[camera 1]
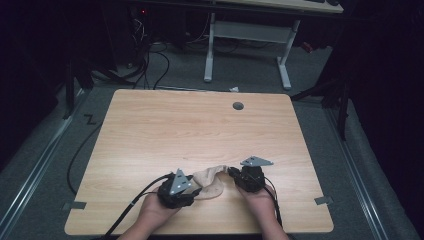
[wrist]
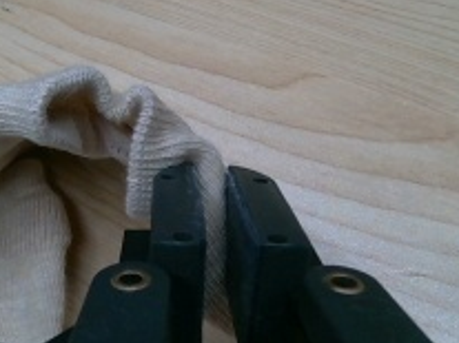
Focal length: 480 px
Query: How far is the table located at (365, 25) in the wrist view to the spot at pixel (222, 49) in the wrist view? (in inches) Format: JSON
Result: {"answer_in": 2.1}
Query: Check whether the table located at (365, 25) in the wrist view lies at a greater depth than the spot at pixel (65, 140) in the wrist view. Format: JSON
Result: {"answer": true}
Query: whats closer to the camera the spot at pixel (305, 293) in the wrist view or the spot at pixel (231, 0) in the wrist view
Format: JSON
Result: {"answer": "spot at pixel (305, 293) in the wrist view"}
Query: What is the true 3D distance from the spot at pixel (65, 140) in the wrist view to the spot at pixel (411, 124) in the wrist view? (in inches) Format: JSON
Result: {"answer_in": 4.3}
